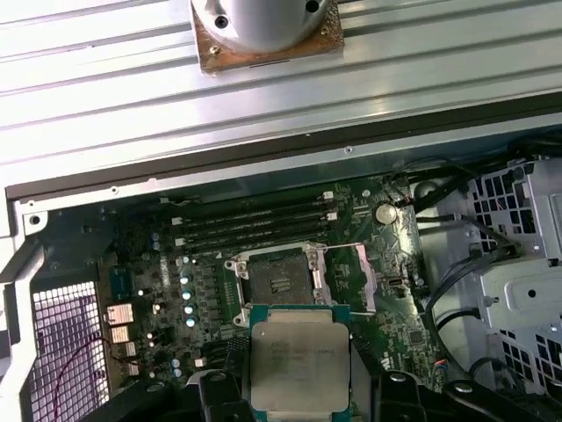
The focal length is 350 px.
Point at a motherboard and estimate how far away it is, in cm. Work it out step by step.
Pixel: (196, 263)
Opposite edges: (105, 312), (423, 279)
Apparent span = √((423 - 105)² + (312 - 279)²) = 320 px
Physical span ≈ 30.1 cm
Distance = focal length · physical span / apparent span = 350 · 30.1 / 320 = 32.9 cm
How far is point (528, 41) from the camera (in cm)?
37.3
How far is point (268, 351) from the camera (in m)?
0.151
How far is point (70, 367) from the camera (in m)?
0.263
